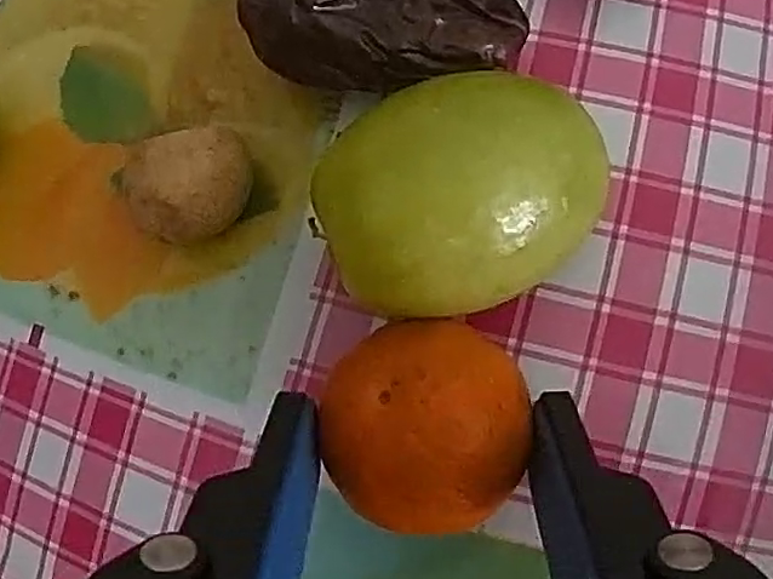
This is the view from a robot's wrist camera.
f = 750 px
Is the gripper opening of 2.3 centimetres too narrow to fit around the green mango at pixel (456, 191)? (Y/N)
Y
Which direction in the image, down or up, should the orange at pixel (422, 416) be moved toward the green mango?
up
